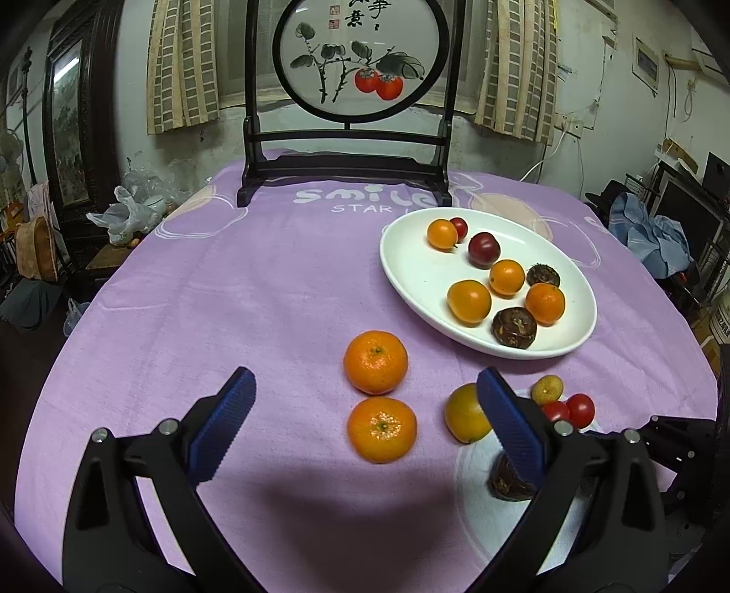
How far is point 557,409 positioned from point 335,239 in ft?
0.97

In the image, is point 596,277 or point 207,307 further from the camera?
point 596,277

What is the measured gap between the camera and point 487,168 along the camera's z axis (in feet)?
3.40

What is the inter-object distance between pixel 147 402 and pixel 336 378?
0.518 ft

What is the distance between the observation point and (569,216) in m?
0.46

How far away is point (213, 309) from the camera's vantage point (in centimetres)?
23.8

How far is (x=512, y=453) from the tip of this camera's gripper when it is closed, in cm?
7.9

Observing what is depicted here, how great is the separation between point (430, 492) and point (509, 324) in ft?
0.49

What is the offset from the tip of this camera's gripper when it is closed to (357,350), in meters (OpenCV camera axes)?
(-0.005, 0.006, 0.055)

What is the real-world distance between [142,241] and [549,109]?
1229 millimetres

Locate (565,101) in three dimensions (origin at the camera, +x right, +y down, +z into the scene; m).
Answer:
(0.878, -0.825, 0.772)

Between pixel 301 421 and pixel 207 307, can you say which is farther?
pixel 207 307

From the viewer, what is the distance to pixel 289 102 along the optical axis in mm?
873

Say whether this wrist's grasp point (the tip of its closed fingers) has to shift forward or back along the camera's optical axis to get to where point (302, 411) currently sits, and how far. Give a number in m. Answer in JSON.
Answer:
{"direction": "forward", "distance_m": 0.048}

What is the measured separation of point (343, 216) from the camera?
38.0 centimetres

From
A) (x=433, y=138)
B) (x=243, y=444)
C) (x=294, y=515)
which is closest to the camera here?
(x=294, y=515)

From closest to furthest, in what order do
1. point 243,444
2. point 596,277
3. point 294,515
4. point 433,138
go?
point 294,515 → point 243,444 → point 596,277 → point 433,138

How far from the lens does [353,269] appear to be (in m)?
0.30

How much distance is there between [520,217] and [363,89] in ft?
1.13

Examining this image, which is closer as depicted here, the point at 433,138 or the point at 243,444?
the point at 243,444

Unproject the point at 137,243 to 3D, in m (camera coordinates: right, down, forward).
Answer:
(-0.864, -0.176, 0.797)

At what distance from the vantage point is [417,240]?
0.34 meters

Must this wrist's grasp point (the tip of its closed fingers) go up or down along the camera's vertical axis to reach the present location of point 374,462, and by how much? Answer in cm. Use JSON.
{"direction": "down", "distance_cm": 7.6}

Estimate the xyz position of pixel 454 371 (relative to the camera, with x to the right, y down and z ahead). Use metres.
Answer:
(0.072, 0.065, 0.210)

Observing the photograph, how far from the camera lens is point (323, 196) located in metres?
0.44

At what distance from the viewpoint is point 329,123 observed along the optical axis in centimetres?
93.9

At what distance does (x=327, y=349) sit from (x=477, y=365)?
124mm
